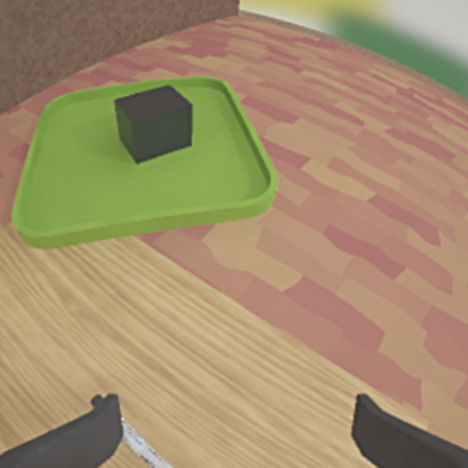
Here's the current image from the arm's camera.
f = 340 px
Input: Tool tip moves 400 mm along its heading. Still short of the tray at (112, 182) afterwards? Yes or no?
Output: No.
Input: What left-right and up-down translation of the end effector aligns it with the block at (153, 122), leaving depth alone?
Output: The move is 85 mm to the left and 190 mm up.
Input: left shift needed to align gripper with the tray at (112, 182)? Yes or no?
Output: Yes.
Input: if the hand moves 100 mm straight ahead, does it still fall short of the block at (153, 122)
Yes or no?
Output: Yes.
